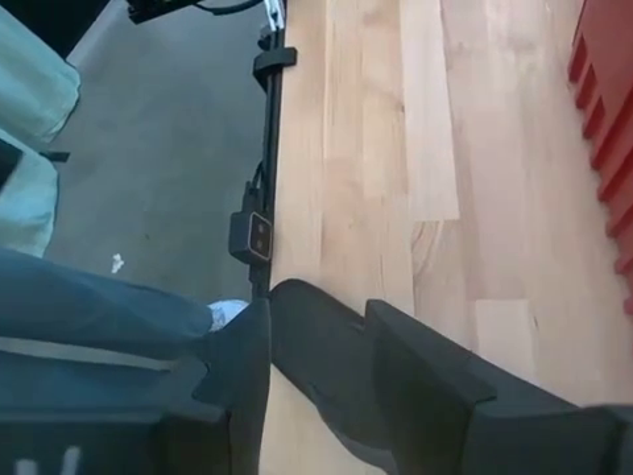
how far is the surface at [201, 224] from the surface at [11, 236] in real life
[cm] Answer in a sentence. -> In the real scene, the surface at [11, 236] and the surface at [201, 224] are separated by 88 cm, point to point.
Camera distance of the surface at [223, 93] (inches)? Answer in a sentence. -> The surface at [223, 93] appears at a camera distance of 68 in.
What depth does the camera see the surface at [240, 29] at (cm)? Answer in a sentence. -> From where the picture was taken, the surface at [240, 29] is about 184 cm away.
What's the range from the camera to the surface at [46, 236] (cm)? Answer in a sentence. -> The surface at [46, 236] sits 181 cm from the camera.
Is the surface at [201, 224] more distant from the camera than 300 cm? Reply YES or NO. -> NO
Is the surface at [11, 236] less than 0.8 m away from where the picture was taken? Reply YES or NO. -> NO
